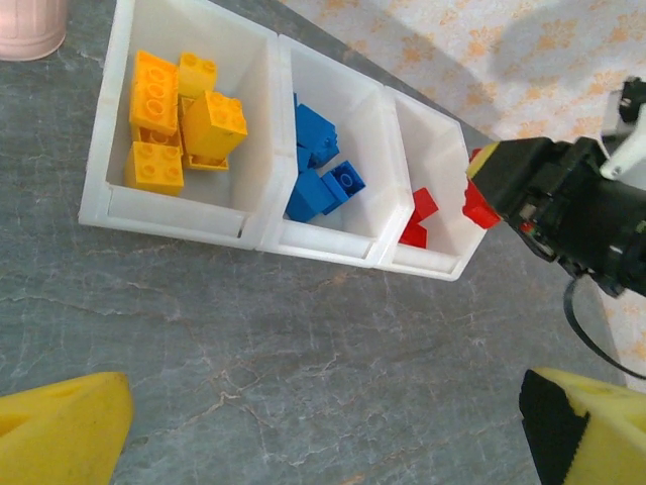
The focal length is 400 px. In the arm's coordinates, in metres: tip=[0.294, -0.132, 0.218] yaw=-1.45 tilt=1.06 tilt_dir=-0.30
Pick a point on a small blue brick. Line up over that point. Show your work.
Small blue brick: at (313, 197)
Spot straight below the gripper: (130, 422)
Error right in the image ~ 0.108 m
Error up in the image ~ 0.184 m
Image right, in the arm's axes = (cos(yaw), sin(yaw)) = (cos(-1.45), sin(-1.45)) = (0.121, -0.993)
Image up, in the arm's axes = (-sin(yaw), cos(yaw)) = (0.993, 0.121)
Move = error right * image right + error up * image up = 0.108 * (0.121, -0.993) + 0.184 * (0.993, 0.121) = (0.196, -0.085) m
Goal = tip + move = (0.294, -0.132) + (0.196, -0.085) = (0.490, -0.217) m
Distance to move = sqrt(0.196**2 + (-0.085)**2) = 0.214 m
Already lined up (within 0.02 m)? 0.214 >= 0.02, so no
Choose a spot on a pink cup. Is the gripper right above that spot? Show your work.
Pink cup: at (32, 24)
Spot straight below the gripper: (130, 422)
Error right in the image ~ -0.119 m
Error up in the image ~ 0.243 m
Image right, in the arm's axes = (cos(yaw), sin(yaw)) = (cos(-1.45), sin(-1.45)) = (0.121, -0.993)
Image up, in the arm's axes = (-sin(yaw), cos(yaw)) = (0.993, 0.121)
Move = error right * image right + error up * image up = -0.119 * (0.121, -0.993) + 0.243 * (0.993, 0.121) = (0.227, 0.148) m
Goal = tip + move = (0.294, -0.132) + (0.227, 0.148) = (0.521, 0.016) m
Distance to move = sqrt(0.227**2 + 0.148**2) = 0.271 m
Lined up (within 0.02 m)? 0.271 >= 0.02, so no
